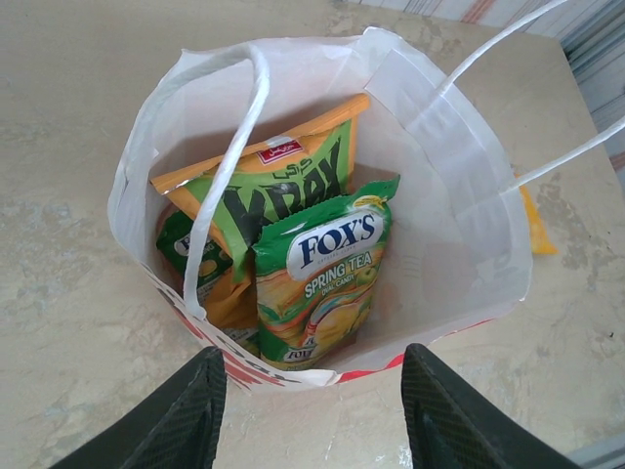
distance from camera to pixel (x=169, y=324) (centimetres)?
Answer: Maybe 37.6 centimetres.
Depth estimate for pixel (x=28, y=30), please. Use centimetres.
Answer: 42.3 centimetres, roughly.
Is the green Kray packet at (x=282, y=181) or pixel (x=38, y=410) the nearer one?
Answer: The green Kray packet at (x=282, y=181) is nearer the lens.
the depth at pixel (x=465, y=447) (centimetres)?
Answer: Maybe 6.2 centimetres.
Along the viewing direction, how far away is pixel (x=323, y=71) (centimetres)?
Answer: Its depth is about 25.1 centimetres.
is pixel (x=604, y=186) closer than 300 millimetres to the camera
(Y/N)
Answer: N
